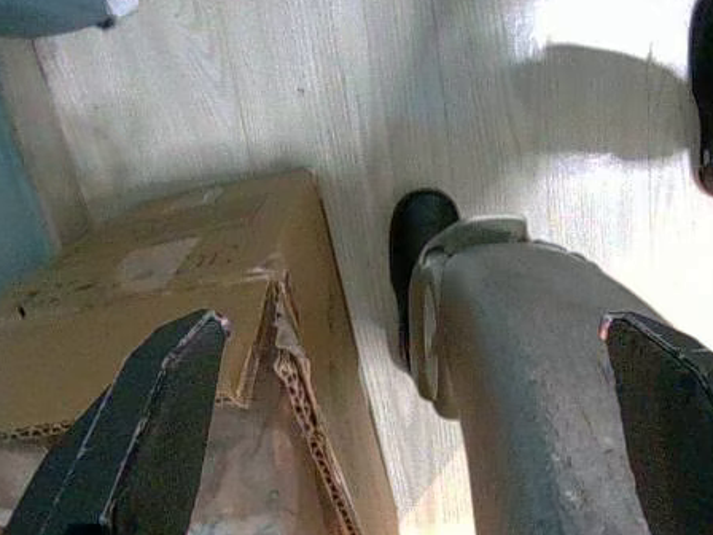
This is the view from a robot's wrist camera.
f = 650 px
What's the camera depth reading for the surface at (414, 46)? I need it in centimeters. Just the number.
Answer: 59.1
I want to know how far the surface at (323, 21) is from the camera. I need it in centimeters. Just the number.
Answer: 58.8
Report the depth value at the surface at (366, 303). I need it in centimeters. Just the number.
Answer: 66.3
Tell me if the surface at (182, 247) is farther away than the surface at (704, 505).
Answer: Yes
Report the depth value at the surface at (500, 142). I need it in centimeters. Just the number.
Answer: 61.2
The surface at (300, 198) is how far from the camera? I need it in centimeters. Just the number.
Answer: 46.9
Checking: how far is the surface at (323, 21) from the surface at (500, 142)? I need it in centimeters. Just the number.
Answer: 19.8
